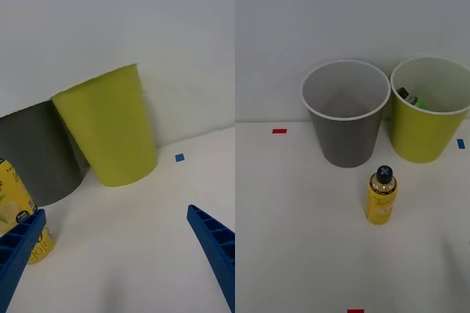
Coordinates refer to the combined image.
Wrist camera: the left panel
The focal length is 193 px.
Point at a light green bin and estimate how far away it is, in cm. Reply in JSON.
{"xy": [110, 134], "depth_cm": 37.8}
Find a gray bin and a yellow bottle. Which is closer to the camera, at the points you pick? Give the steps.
Gray bin: pixel (41, 152), depth ≈ 42.8 cm
Yellow bottle: pixel (17, 205), depth ≈ 27.6 cm
Compare the depths: 27.6 < 42.8
Answer: yellow bottle
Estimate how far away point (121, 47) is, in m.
0.47
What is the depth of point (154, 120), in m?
0.54
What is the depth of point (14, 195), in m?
0.27
